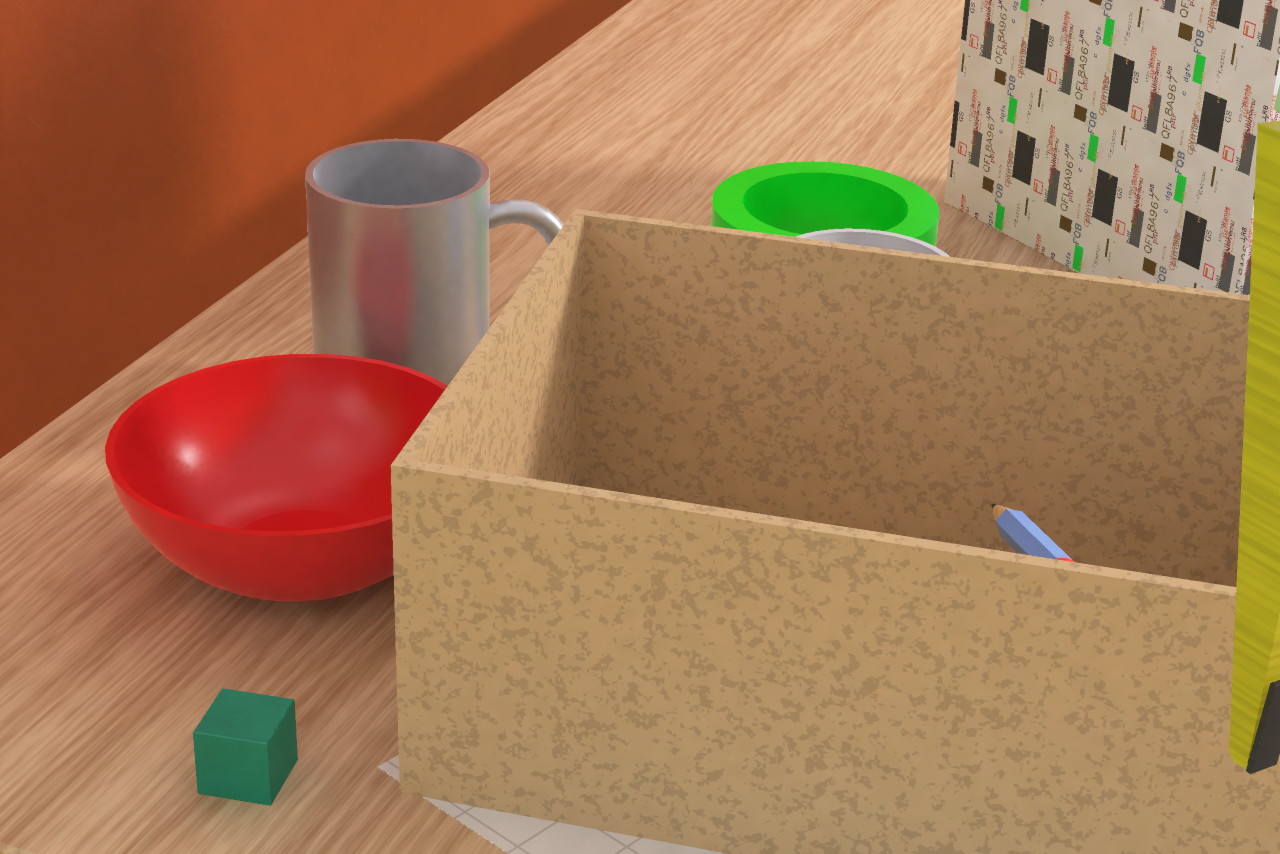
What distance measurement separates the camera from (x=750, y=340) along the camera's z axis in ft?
2.696

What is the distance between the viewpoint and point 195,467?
84.4cm

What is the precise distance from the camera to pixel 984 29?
1.086 m

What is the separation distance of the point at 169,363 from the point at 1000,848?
1.511 ft

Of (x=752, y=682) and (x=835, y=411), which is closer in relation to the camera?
(x=752, y=682)

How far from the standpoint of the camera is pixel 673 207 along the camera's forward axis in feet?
3.707

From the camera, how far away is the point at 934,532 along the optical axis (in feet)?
2.756

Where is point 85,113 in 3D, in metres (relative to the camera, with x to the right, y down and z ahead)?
(-0.267, -0.151, 1.069)

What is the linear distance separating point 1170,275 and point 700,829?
44.9cm

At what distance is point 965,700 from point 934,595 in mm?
36

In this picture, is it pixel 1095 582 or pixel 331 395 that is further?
pixel 331 395

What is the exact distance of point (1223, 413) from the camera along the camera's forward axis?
2.587 ft

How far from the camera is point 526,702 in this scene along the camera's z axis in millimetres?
677

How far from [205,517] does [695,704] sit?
25.5cm

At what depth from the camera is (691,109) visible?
1.254m

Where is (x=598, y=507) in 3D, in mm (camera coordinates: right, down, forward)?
(-12, 23, 638)
